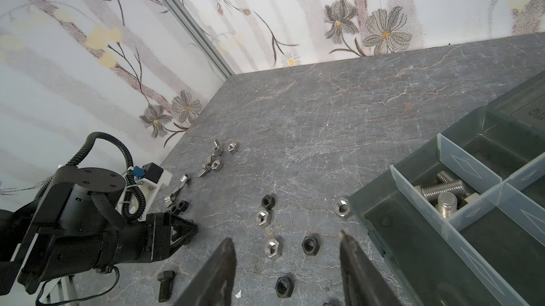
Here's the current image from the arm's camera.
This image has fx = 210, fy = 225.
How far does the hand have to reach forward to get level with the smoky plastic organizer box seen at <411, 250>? Approx. 9.5 centimetres.
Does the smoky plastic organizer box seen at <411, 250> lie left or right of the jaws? For the smoky plastic organizer box seen at <411, 250>, it's right.
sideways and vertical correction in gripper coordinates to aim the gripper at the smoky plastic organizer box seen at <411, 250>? The alignment correction needed for the smoky plastic organizer box seen at <411, 250> in the gripper's frame is 14.4 centimetres right and 13.9 centimetres down.
